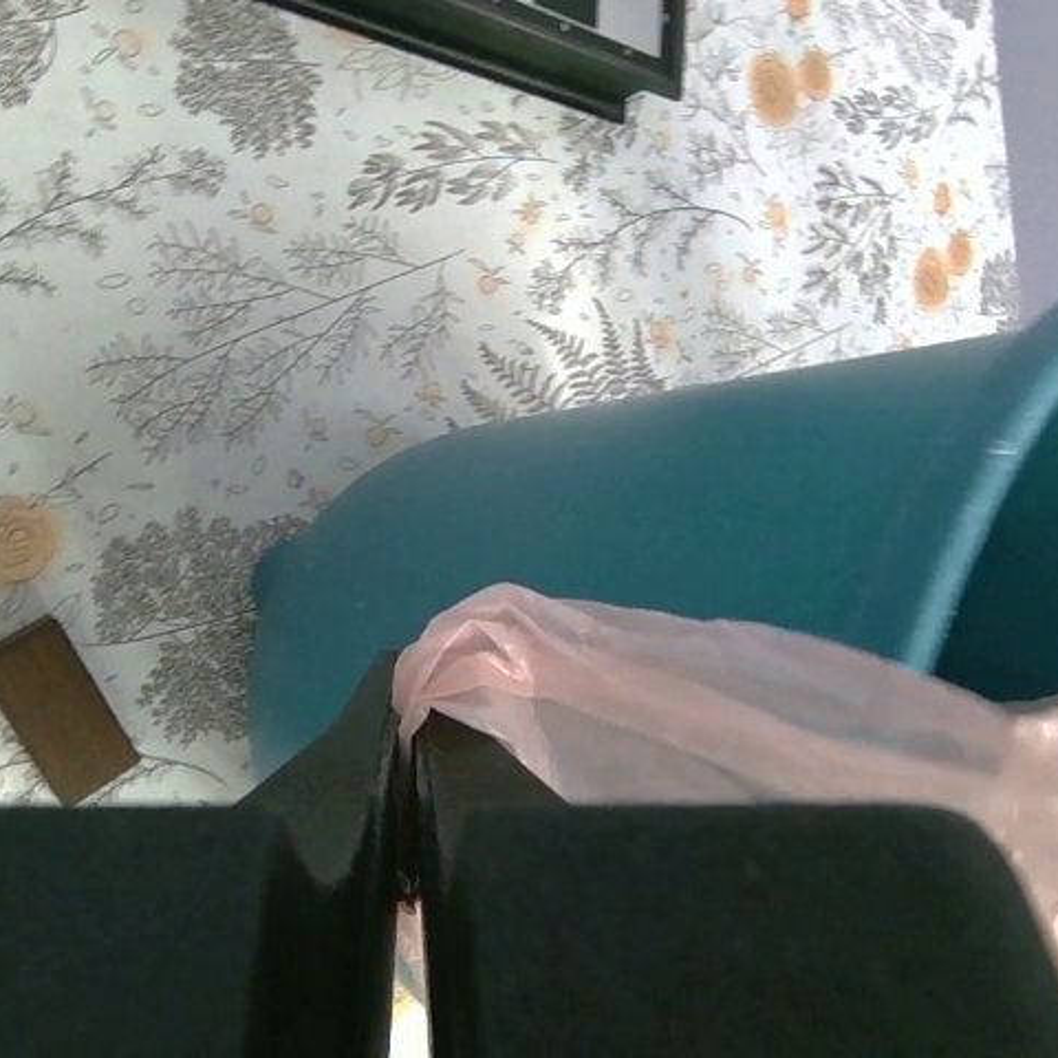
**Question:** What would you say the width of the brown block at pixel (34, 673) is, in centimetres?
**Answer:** 2.8 centimetres

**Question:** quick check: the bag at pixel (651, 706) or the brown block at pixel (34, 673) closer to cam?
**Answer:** the bag

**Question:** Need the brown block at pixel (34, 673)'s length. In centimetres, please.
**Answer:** 5.9 centimetres

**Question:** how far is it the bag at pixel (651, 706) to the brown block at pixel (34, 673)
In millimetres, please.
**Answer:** 245 millimetres

